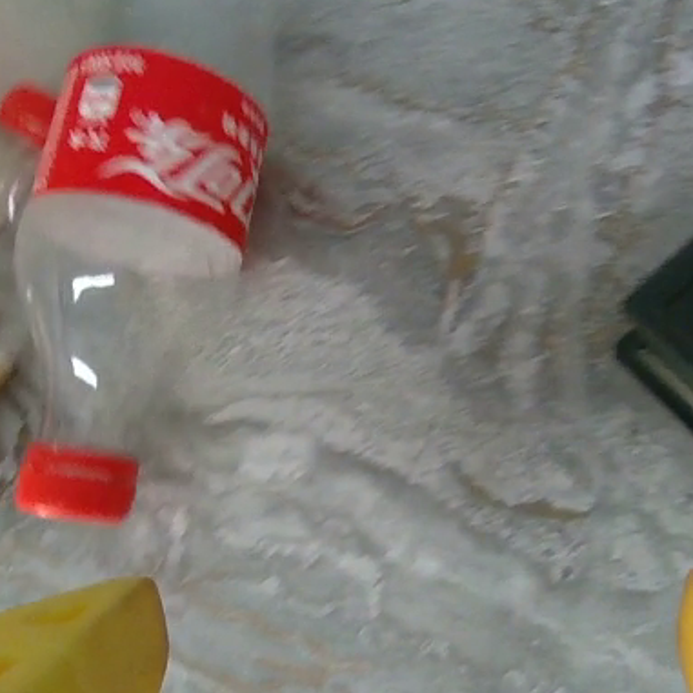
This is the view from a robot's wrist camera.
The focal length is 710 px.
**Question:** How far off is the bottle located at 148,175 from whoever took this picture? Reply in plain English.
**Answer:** I'd estimate 194 millimetres.

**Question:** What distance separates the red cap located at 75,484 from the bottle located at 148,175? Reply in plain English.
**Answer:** Around 88 millimetres, point to point.

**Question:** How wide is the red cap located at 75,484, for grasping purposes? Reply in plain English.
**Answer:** Maybe 19 millimetres.

